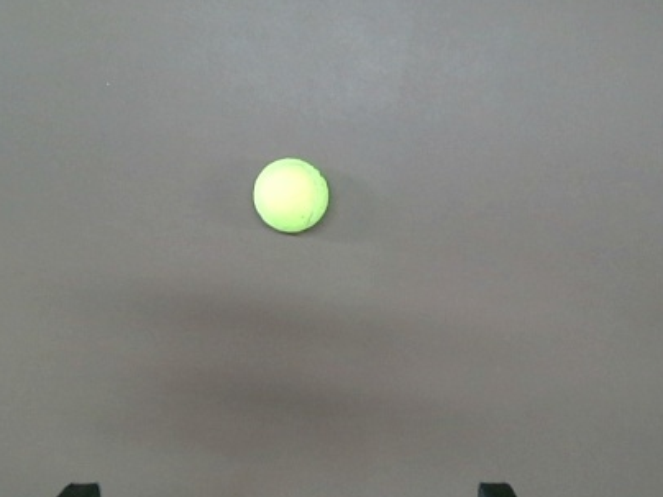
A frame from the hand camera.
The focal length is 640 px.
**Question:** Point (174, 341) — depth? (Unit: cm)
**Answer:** Close to 61.7 centimetres.

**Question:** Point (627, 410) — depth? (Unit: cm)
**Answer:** Close to 61.9 centimetres.

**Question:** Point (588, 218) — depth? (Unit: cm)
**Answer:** Close to 59.3 centimetres.

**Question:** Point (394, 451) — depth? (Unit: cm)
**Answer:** Close to 62.9 centimetres.

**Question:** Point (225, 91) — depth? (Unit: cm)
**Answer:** Close to 58.2 centimetres.

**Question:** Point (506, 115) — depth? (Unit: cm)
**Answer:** Close to 58.1 centimetres.

